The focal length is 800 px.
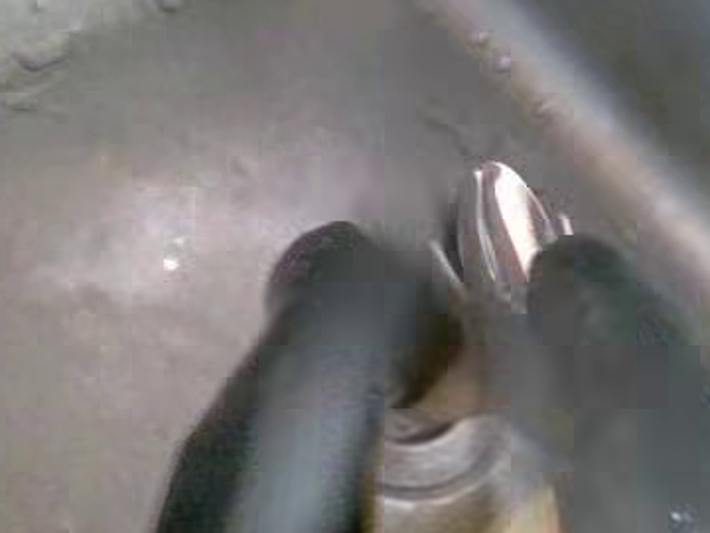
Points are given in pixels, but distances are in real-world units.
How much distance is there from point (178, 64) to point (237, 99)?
24 millimetres

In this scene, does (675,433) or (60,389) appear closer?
(675,433)

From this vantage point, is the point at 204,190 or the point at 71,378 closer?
the point at 71,378

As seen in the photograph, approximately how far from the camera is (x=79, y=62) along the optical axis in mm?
265

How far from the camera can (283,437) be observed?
0.065 metres

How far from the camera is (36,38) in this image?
25.9 cm

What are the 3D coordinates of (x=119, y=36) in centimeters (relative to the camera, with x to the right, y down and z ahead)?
(-8.2, -8.0, 27.3)

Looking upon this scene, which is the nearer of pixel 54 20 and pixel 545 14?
pixel 54 20

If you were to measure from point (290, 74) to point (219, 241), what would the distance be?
0.261 ft

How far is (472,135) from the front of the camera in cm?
31.6

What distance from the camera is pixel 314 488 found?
2.48 inches

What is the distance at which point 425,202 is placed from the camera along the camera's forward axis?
300 mm

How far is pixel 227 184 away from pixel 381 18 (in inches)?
4.14

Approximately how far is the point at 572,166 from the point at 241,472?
11.10 inches

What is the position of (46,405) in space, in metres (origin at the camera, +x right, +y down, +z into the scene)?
(-0.083, 0.037, 0.216)

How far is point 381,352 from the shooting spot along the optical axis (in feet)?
0.251

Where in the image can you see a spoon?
(497, 228)

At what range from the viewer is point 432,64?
1.052ft
